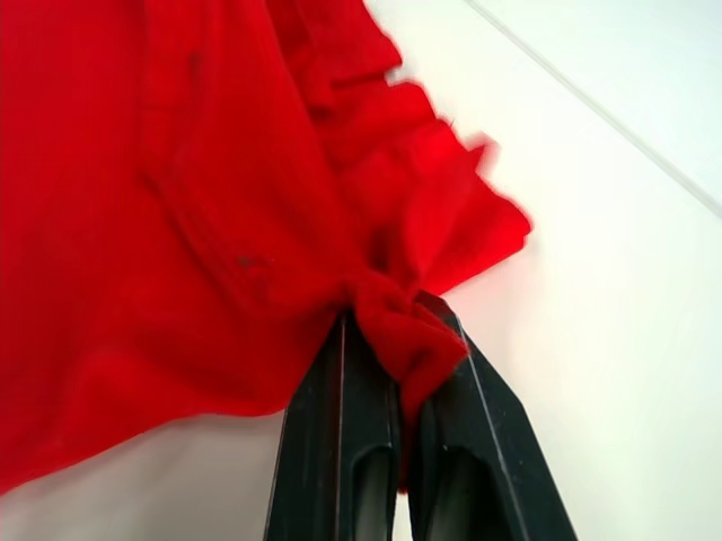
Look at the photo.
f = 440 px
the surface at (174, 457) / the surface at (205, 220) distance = 6.2 centimeters
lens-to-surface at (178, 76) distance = 15.3 centimeters
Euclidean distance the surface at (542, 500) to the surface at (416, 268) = 5.2 centimeters
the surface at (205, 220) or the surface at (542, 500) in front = the surface at (542, 500)
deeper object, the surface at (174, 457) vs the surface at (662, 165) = the surface at (662, 165)
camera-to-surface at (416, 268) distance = 9.5 centimeters
